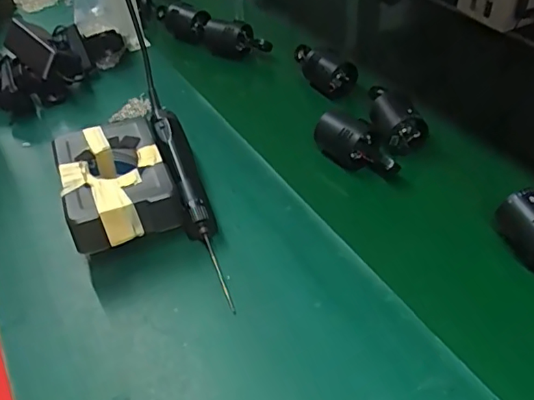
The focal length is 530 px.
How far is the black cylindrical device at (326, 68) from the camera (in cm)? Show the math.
Edges: (294, 50), (352, 88)
Real span ≈ 10.8 cm
Apparent span = √((352 − 294)² + (88 − 50)²) = 69 px
Depth = focal length × real span / apparent span = 530 × 10.8 / 69 = 83.0 cm
